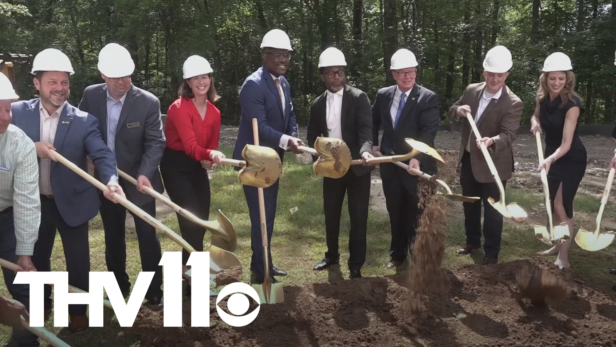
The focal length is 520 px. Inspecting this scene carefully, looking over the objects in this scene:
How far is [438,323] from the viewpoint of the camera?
366 centimetres

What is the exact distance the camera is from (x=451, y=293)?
13.5ft

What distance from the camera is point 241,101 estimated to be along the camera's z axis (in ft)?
13.5

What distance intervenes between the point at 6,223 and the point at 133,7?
16184 mm

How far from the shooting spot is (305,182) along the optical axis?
8148 mm

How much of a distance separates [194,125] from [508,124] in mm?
2689

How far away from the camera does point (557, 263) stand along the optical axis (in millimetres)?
4746

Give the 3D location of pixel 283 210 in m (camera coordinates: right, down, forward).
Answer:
(-0.33, 0.50, 6.88)

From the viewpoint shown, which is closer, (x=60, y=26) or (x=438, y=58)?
(x=438, y=58)

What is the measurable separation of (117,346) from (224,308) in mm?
776

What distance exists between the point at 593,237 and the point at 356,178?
6.57 ft

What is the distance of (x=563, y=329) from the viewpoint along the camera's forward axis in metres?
3.55

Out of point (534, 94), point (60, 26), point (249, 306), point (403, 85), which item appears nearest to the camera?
point (249, 306)

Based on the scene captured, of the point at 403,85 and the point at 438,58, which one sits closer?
the point at 403,85

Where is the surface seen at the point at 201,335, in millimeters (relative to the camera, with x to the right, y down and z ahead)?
(-708, 1077, 3438)

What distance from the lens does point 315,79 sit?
19359mm

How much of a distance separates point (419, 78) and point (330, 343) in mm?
11944

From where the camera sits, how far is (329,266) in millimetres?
4969

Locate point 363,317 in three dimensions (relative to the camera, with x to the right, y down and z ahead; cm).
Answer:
(40, 104, 372)

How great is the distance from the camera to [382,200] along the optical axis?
732 cm

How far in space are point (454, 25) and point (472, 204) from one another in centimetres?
1221

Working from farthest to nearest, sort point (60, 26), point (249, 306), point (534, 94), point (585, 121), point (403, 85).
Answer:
point (60, 26)
point (585, 121)
point (534, 94)
point (403, 85)
point (249, 306)

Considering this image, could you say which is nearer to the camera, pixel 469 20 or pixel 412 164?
pixel 412 164
